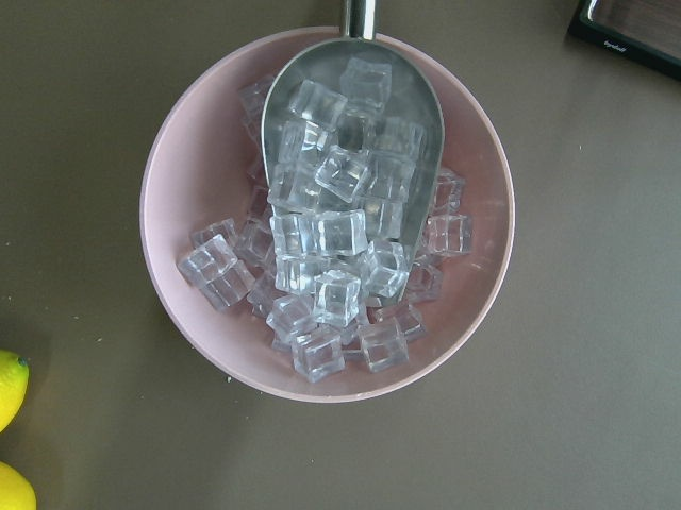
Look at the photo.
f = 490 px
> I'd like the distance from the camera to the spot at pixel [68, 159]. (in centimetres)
36.2 centimetres.
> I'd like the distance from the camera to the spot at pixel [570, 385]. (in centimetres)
35.6 centimetres.
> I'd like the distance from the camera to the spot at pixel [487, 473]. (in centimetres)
35.5 centimetres.
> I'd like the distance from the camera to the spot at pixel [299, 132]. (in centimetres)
27.1 centimetres.
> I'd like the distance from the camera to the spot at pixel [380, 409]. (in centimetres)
35.7 centimetres.
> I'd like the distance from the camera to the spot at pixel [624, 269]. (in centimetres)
35.7 centimetres.
